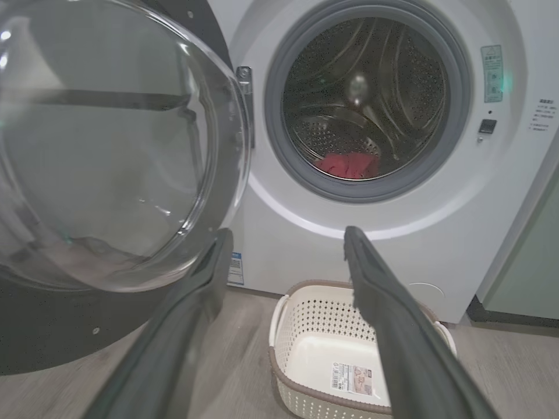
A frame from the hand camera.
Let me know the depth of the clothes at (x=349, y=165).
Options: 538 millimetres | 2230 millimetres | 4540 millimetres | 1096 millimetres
538 millimetres
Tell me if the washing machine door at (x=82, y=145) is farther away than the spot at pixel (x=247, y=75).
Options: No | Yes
No
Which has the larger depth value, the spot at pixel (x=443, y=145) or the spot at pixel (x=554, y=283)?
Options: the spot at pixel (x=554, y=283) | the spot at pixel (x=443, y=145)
the spot at pixel (x=554, y=283)
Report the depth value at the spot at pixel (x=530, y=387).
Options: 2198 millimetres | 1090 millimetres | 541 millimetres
541 millimetres
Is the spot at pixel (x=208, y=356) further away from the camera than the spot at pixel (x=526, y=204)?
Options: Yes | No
Yes
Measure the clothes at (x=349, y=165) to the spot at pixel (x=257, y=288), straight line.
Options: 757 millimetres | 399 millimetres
399 millimetres
